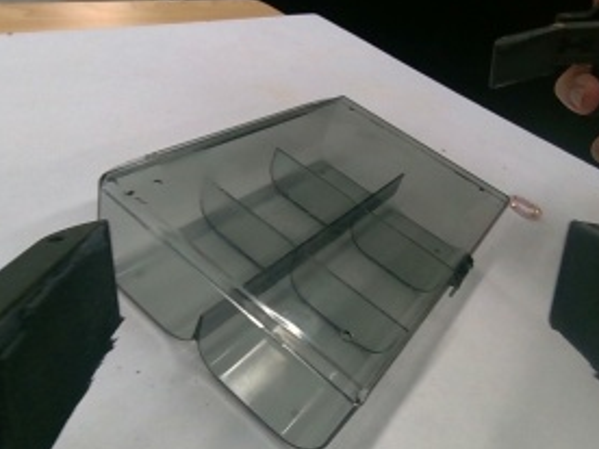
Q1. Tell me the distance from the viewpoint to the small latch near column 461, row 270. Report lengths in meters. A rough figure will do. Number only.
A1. 0.21

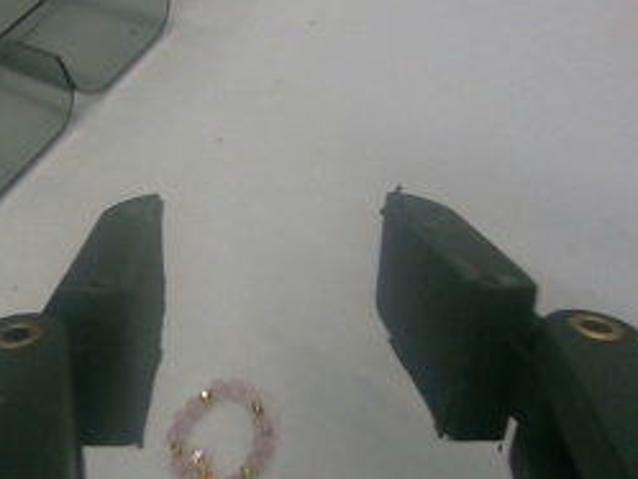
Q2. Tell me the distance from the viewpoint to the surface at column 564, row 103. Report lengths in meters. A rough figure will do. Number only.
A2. 0.19

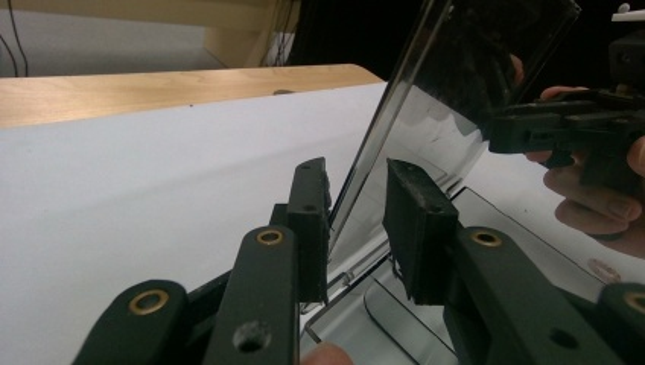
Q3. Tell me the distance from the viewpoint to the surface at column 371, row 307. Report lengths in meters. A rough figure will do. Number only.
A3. 0.19

